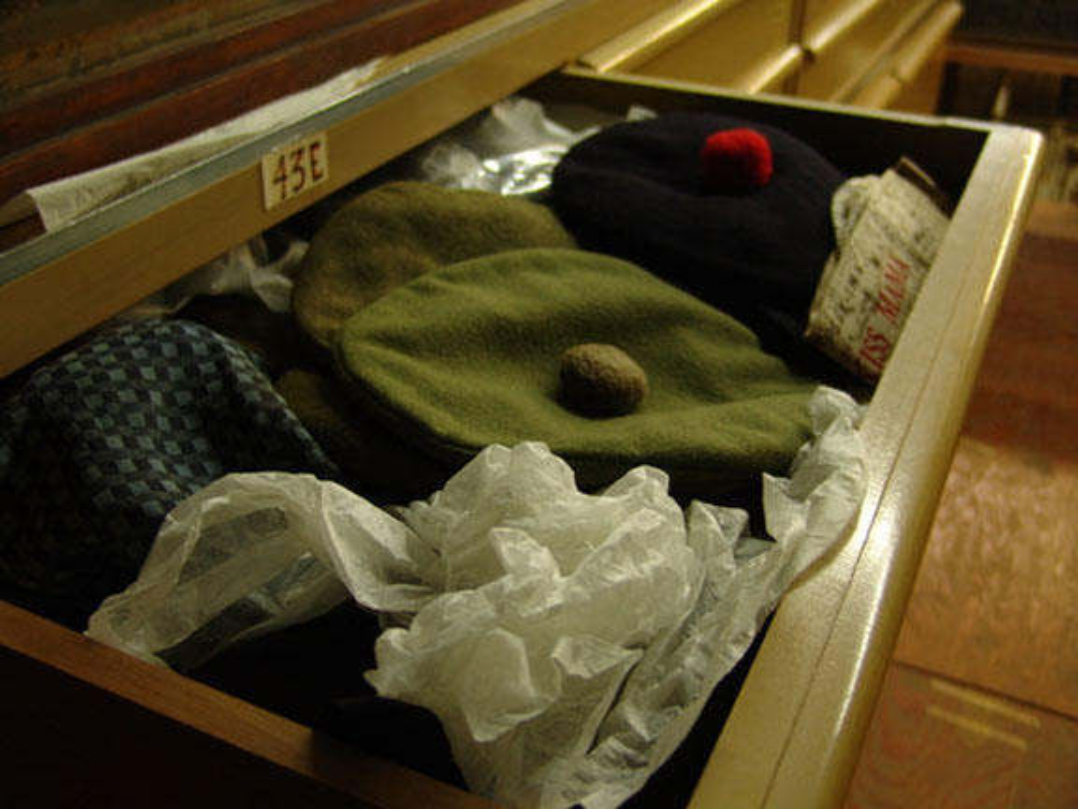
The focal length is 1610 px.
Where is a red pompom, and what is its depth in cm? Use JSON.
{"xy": [736, 161], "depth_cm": 111.8}
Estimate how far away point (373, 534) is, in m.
0.78
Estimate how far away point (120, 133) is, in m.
0.99
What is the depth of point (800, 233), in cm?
108.3
